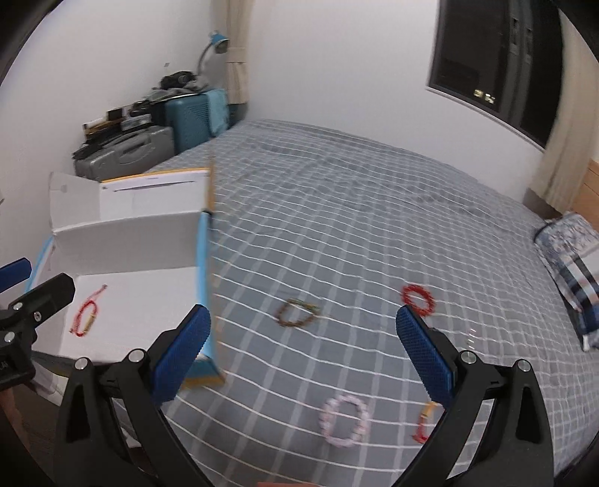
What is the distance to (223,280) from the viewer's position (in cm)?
38.4

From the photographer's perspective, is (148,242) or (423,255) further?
(423,255)

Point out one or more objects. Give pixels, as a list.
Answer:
- pink bead bracelet [344,422]
- brown bead bracelet [298,313]

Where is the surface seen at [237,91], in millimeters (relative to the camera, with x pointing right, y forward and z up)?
(-370, 1000, 821)

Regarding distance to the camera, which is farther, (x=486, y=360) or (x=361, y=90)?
(x=361, y=90)

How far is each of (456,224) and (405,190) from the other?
0.239 metres

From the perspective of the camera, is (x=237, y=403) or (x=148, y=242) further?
(x=148, y=242)

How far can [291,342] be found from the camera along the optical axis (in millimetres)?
320

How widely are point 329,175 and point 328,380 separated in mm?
698

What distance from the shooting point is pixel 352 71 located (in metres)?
0.889

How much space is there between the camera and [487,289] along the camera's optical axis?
1.492 feet

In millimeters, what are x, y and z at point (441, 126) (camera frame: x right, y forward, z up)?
(672, 895, 589)

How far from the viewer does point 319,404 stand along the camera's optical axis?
0.824 feet

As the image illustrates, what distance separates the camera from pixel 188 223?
1.087ft

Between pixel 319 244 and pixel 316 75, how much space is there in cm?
97.8

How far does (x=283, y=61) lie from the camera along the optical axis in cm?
94.2

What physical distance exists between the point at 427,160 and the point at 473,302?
31.85 inches

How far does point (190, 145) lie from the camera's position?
93.5cm
